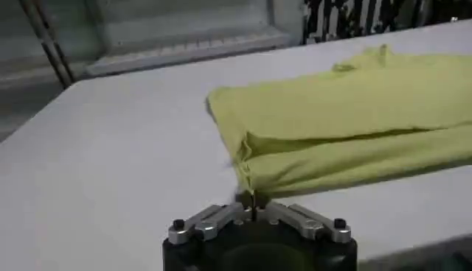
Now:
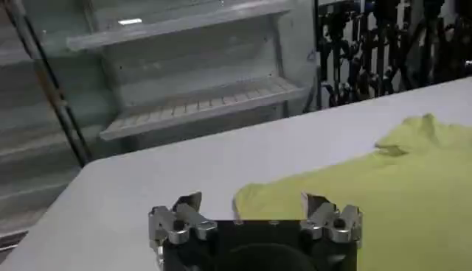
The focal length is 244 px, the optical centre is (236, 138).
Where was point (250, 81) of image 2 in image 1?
[239, 27]
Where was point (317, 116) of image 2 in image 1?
[292, 48]
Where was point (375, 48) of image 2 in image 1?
[367, 1]
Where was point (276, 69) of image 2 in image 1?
[267, 17]
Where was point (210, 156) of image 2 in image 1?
[188, 74]
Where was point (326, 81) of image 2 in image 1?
[315, 32]
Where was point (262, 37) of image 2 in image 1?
out of view
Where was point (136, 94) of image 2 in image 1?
[123, 34]
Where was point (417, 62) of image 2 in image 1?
[406, 18]
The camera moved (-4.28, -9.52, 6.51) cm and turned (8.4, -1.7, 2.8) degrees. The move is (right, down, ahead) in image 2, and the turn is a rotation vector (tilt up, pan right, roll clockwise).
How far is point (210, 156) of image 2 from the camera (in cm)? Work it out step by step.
Same point in image 1: (188, 74)
Lens distortion: small
With the camera's turn undone = (188, 74) rotated by (-8.4, 1.7, -2.8) degrees = (195, 113)
Disparity in y = 113 - 156 = -43 px
Pixels from centre = 113 - 138 = -25 px
Depth = (focal length · move down - pixels from centre · move ahead) / disparity = (244 · (-9.52) - (-25) · 6.51) / (-43) = (-2322.88 - (-162.75)) / (-43) = -2160.13 / (-43) = 50.2 cm
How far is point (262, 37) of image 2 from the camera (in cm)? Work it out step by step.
Same point in image 1: out of view, so can't triangulate
Depth by eye ≈ 131.3 cm
